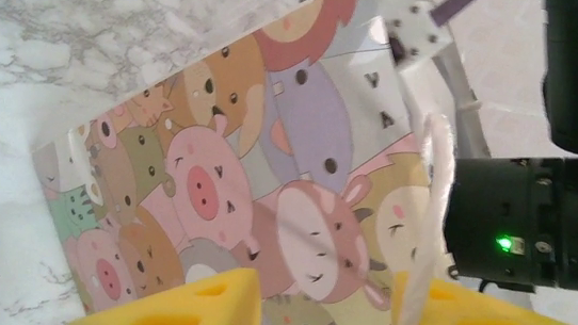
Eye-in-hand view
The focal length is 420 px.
Counting only the direction the gripper points, the cartoon-printed paper bag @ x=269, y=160 is ahead of the jaw tips by 3.5in.
The TCP must translate sideways to align with the cartoon-printed paper bag, by 1.0in left.
